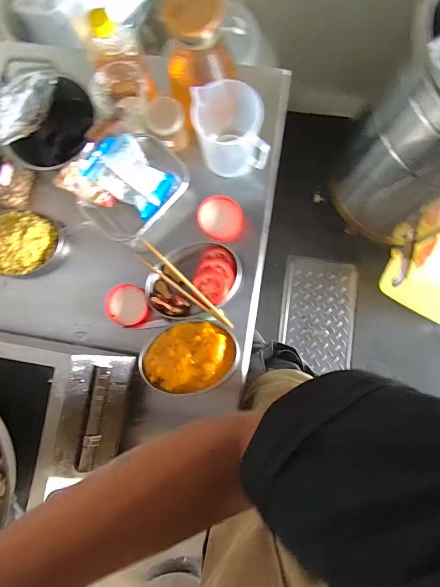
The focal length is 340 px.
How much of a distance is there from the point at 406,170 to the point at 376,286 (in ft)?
2.10

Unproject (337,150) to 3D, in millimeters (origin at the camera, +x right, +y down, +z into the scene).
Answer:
(475, -580, 1360)

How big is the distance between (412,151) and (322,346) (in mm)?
837

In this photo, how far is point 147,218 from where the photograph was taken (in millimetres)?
664

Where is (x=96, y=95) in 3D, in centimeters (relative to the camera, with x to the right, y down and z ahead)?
(-21.6, -34.7, 59.0)

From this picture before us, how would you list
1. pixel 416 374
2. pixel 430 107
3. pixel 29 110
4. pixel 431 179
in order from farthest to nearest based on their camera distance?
pixel 416 374 → pixel 431 179 → pixel 430 107 → pixel 29 110

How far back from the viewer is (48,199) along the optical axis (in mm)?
740

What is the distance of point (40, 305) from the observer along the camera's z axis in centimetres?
67.7

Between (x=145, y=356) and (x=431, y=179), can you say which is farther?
(x=431, y=179)

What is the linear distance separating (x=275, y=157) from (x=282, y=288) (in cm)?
84.6

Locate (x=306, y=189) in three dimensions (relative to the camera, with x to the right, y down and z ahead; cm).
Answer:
(38.9, -46.8, 150.9)

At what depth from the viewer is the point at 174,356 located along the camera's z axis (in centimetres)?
62.1

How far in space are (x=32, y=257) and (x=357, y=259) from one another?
1276mm

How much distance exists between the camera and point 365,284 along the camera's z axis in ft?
4.79

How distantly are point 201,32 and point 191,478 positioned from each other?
0.60m

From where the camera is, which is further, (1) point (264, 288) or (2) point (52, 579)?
(1) point (264, 288)

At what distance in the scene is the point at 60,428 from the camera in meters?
0.52

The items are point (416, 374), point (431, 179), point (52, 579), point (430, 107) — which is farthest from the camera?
point (416, 374)

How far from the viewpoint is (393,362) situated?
1.45 meters

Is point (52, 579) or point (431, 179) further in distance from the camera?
point (431, 179)

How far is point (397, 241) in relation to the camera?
4.109ft

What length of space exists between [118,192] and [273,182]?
306mm

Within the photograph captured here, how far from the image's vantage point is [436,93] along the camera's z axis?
0.72m
